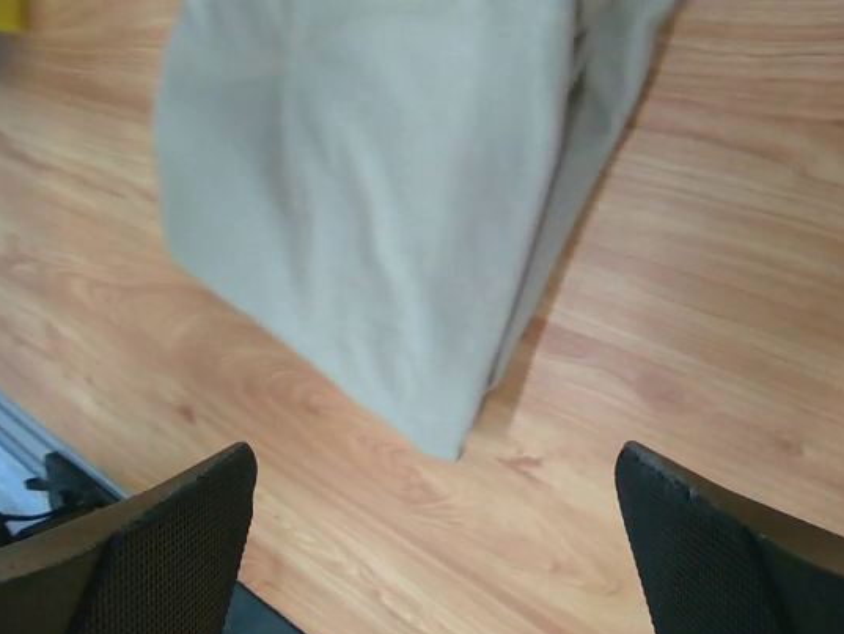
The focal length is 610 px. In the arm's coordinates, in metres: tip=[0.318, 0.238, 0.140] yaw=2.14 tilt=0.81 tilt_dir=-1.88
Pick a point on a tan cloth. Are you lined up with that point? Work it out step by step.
Tan cloth: at (379, 165)
Going straight down, the gripper lands at: (605, 357)
Error right in the image ≈ -0.093 m
Error up in the image ≈ 0.076 m
Image right, in the arm's axes = (cos(yaw), sin(yaw)) = (cos(2.14), sin(2.14)) = (-0.539, 0.842)
Image up, in the arm's axes = (-sin(yaw), cos(yaw)) = (-0.842, -0.539)
Move = error right * image right + error up * image up = -0.093 * (-0.539, 0.842) + 0.076 * (-0.842, -0.539) = (-0.014, -0.119) m
Goal = tip + move = (0.318, 0.238) + (-0.014, -0.119) = (0.304, 0.119) m
Length of the move = sqrt((-0.014)^2 + (-0.119)^2) = 0.120 m
Lined up (within 0.02 m)? 0.120 >= 0.02, so no
